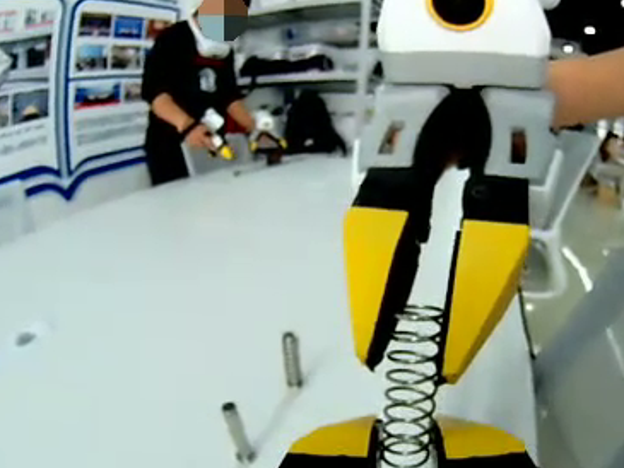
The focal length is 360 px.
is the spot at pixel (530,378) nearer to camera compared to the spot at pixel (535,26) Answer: no
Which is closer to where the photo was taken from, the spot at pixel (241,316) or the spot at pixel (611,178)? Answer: The spot at pixel (241,316) is closest.
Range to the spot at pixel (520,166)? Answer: Roughly 10.9 centimeters from the viewpoint.
